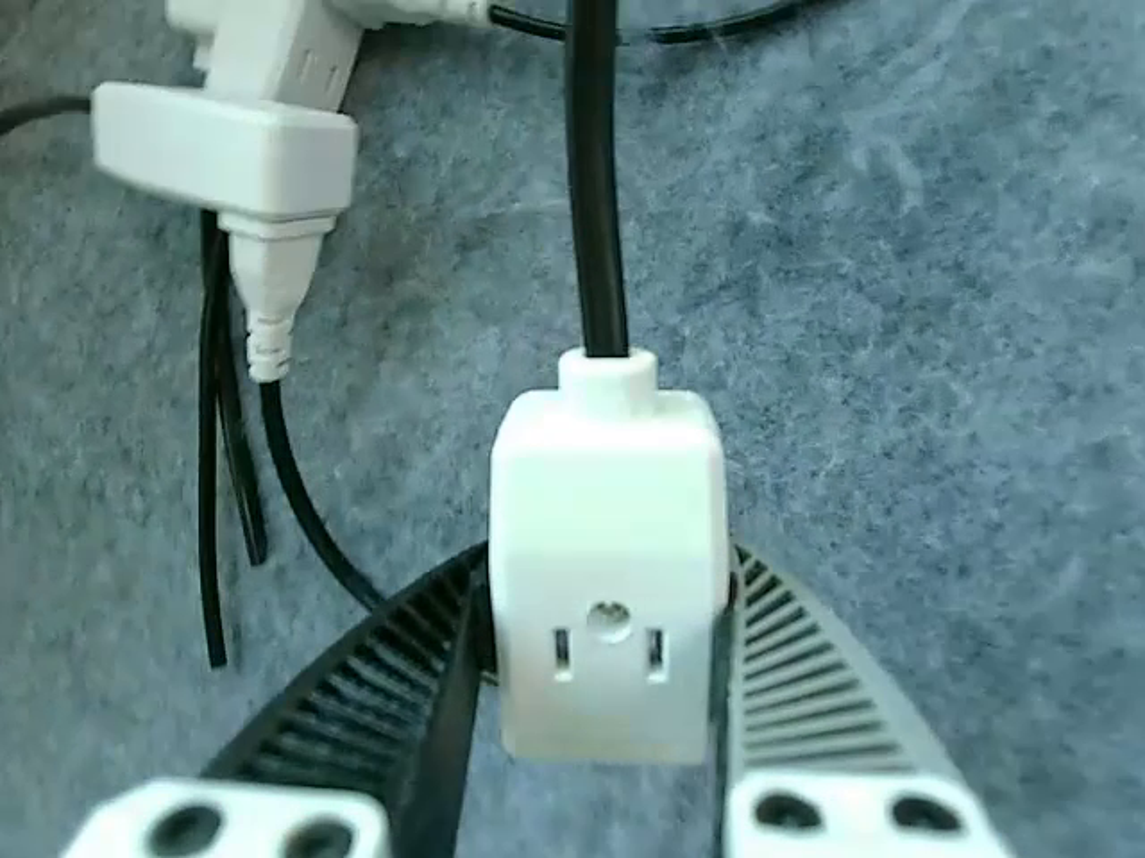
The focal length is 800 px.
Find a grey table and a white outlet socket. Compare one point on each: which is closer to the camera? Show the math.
Grey table: pixel (931, 269), depth ~ 15.6 cm
White outlet socket: pixel (609, 483), depth ~ 10.8 cm
Comparison: 10.8 < 15.6
Answer: white outlet socket
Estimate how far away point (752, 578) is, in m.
0.12
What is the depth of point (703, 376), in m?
0.17
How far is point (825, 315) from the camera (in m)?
0.16
